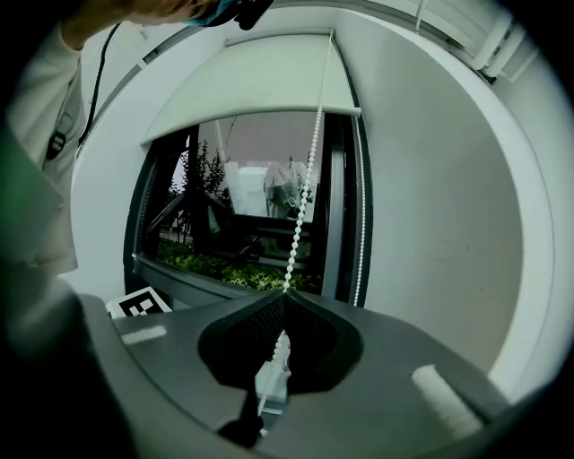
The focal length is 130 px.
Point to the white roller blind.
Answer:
(259, 82)

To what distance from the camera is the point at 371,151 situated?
245mm

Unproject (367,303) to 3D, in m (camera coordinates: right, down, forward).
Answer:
(0.147, 0.142, 0.212)

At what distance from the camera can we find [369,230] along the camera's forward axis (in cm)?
23.6

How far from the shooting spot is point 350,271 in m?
0.245

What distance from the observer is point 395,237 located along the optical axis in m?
0.167

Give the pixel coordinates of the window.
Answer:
[241,206]

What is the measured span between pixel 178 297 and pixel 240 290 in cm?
22.2

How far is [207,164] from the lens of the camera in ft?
1.925

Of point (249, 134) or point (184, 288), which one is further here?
point (249, 134)

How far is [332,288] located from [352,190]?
0.699 ft

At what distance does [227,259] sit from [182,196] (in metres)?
0.390

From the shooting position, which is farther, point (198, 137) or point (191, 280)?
point (198, 137)

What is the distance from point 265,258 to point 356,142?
0.589 meters

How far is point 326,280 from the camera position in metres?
0.269

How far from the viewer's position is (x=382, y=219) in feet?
0.676

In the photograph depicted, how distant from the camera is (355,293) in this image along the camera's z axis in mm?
227

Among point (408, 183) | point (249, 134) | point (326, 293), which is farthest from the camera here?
point (249, 134)

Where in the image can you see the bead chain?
[303,192]

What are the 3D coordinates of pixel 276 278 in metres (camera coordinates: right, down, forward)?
(-0.060, 0.271, 0.690)
